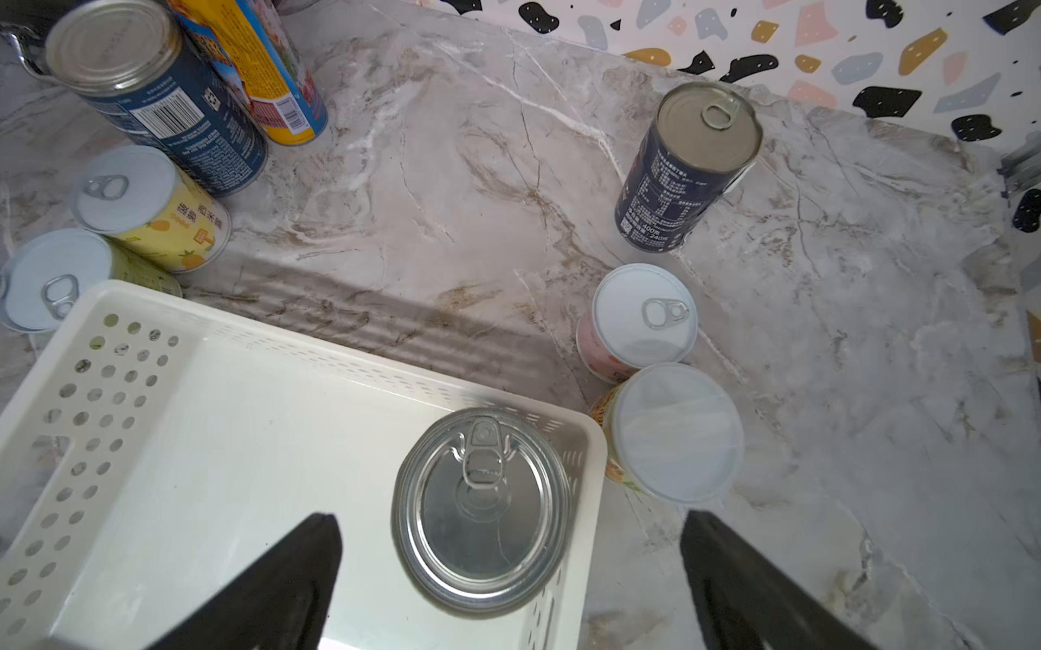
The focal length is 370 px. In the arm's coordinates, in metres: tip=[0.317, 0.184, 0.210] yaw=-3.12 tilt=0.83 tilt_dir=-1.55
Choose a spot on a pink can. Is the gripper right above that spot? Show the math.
Pink can: pixel (637, 328)
Spot straight below the gripper: (514, 505)
Error right in the image ≈ 0.086 m
Error up in the image ≈ 0.102 m
Image right, in the arm's axes = (cos(yaw), sin(yaw)) = (cos(-3.12), sin(-3.12)) = (-1.000, -0.022)
Image up, in the arm's axes = (-sin(yaw), cos(yaw)) = (0.022, -1.000)
Move = error right · image right + error up · image up = 0.086 · (-1.000, -0.022) + 0.102 · (0.022, -1.000) = (-0.084, -0.104) m
Goal = tip + move = (0.317, 0.184) + (-0.084, -0.104) = (0.233, 0.080) m
Length of the move = √((-0.084)² + (-0.104)²) = 0.134 m
Lined up (within 0.02 m)? 0.134 ≥ 0.02, so no
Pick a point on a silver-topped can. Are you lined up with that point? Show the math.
Silver-topped can: pixel (482, 495)
Spot straight below the gripper: (514, 505)
Error right in the image ≈ -0.016 m
Error up in the image ≈ 0.003 m
Image right, in the arm's axes = (cos(yaw), sin(yaw)) = (cos(-3.12), sin(-3.12)) = (-1.000, -0.022)
Image up, in the arm's axes = (-sin(yaw), cos(yaw)) = (0.022, -1.000)
Move = error right · image right + error up · image up = -0.016 · (-1.000, -0.022) + 0.003 · (0.022, -1.000) = (0.016, -0.003) m
Goal = tip + move = (0.317, 0.184) + (0.016, -0.003) = (0.333, 0.181) m
Length of the move = √(0.016² + (-0.003)²) = 0.016 m
Lined up (within 0.02 m)? 0.016 < 0.02, so yes
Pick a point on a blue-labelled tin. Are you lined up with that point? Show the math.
Blue-labelled tin: pixel (699, 147)
Spot straight below the gripper: (514, 505)
Error right in the image ≈ 0.126 m
Error up in the image ≈ 0.207 m
Image right, in the arm's axes = (cos(yaw), sin(yaw)) = (cos(-3.12), sin(-3.12)) = (-1.000, -0.022)
Image up, in the arm's axes = (-sin(yaw), cos(yaw)) = (0.022, -1.000)
Move = error right · image right + error up · image up = 0.126 · (-1.000, -0.022) + 0.207 · (0.022, -1.000) = (-0.121, -0.210) m
Goal = tip + move = (0.317, 0.184) + (-0.121, -0.210) = (0.196, -0.026) m
Length of the move = √((-0.121)² + (-0.210)²) = 0.242 m
Lined up (within 0.02 m)? 0.242 ≥ 0.02, so no
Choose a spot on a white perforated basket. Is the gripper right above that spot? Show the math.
White perforated basket: pixel (190, 425)
Spot straight below the gripper: (514, 505)
Error right in the image ≈ -0.251 m
Error up in the image ≈ 0.044 m
Image right, in the arm's axes = (cos(yaw), sin(yaw)) = (cos(-3.12), sin(-3.12)) = (-1.000, -0.022)
Image up, in the arm's axes = (-sin(yaw), cos(yaw)) = (0.022, -1.000)
Move = error right · image right + error up · image up = -0.251 · (-1.000, -0.022) + 0.044 · (0.022, -1.000) = (0.252, -0.038) m
Goal = tip + move = (0.317, 0.184) + (0.252, -0.038) = (0.569, 0.146) m
Length of the move = √(0.252² + (-0.038)²) = 0.255 m
Lined up (within 0.02 m)? 0.255 ≥ 0.02, so no
